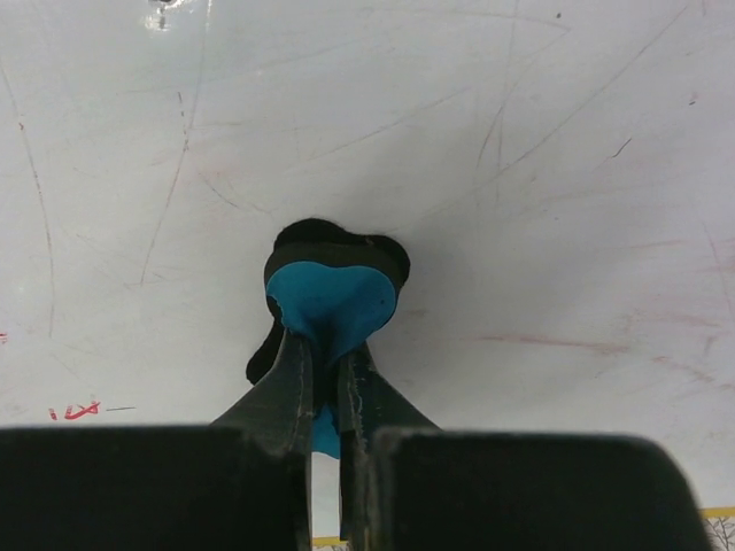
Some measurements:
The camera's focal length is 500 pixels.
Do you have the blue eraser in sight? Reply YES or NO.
YES

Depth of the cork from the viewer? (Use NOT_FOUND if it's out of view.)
NOT_FOUND

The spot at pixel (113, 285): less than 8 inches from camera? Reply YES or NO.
YES

